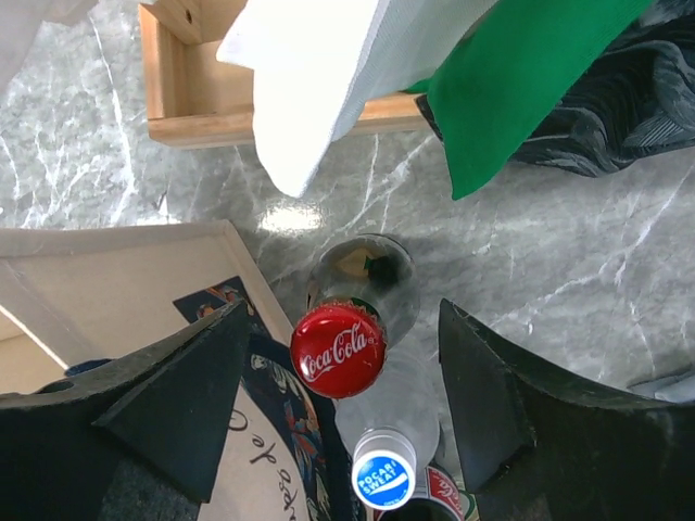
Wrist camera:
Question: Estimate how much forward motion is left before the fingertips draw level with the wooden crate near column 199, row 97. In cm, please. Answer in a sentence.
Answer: Counting only the direction the gripper points, the wooden crate near column 199, row 97 is ahead of the jaw tips by 28.8 centimetres.

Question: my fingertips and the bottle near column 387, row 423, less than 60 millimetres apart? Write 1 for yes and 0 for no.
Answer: 0

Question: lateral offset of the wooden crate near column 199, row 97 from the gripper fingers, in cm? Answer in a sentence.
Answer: The sideways correction needed to align the end effector with the wooden crate near column 199, row 97 is 14.4 centimetres to the left.

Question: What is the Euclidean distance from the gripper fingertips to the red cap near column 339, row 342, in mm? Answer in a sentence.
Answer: Distance from the claw tips to the red cap near column 339, row 342 is estimated at 32 millimetres.

